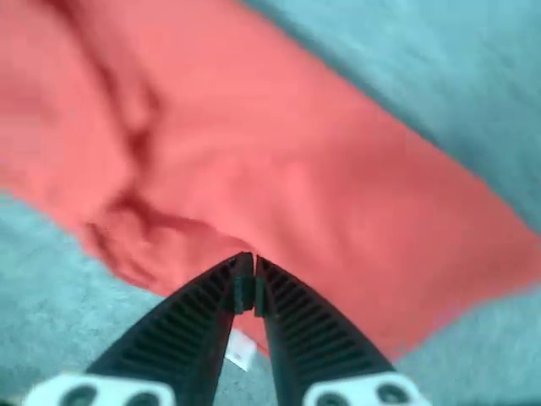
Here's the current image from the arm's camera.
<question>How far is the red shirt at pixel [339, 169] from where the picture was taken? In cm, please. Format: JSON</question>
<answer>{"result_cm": 18.0}</answer>
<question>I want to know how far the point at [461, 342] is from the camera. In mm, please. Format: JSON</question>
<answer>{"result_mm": 225}</answer>
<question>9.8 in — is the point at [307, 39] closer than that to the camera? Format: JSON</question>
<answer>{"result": true}</answer>
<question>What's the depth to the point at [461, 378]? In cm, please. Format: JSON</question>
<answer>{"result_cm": 23.9}</answer>
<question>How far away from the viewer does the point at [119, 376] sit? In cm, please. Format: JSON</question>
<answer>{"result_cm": 7.6}</answer>
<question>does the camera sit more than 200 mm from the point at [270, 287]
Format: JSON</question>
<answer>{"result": false}</answer>
